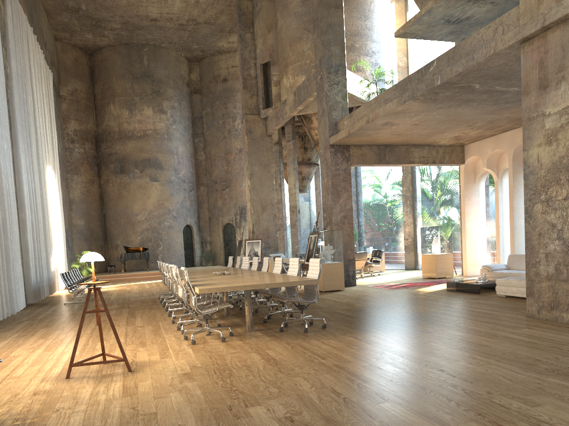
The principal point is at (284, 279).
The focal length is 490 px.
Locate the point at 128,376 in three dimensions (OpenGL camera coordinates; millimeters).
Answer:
(-1586, -993, -4968)

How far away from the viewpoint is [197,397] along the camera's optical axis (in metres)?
4.13

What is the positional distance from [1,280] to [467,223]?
12.2 m

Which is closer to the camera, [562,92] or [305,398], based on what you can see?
[305,398]

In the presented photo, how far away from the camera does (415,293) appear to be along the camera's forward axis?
35.6ft

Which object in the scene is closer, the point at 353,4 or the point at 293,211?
the point at 353,4

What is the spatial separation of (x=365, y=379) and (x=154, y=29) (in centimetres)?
2316

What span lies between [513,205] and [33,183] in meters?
13.3

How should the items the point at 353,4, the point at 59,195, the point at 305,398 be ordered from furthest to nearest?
1. the point at 59,195
2. the point at 353,4
3. the point at 305,398

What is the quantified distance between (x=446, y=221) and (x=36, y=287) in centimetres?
3270

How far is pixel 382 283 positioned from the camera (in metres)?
13.8

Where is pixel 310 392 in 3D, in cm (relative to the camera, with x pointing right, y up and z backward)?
(22, -95, -407)

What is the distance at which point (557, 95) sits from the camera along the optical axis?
20.7 feet

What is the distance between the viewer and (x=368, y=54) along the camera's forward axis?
16.2m

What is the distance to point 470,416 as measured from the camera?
3.34m

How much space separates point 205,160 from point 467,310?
21789 millimetres

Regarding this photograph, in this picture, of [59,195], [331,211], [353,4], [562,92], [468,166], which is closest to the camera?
[562,92]

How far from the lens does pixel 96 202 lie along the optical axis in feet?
82.3

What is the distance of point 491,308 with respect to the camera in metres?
8.08

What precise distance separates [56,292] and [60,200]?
4.67 meters

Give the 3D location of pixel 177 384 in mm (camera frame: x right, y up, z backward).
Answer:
(-998, -988, -4554)

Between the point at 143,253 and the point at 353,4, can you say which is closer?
the point at 353,4

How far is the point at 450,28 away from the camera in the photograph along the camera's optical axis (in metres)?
11.6
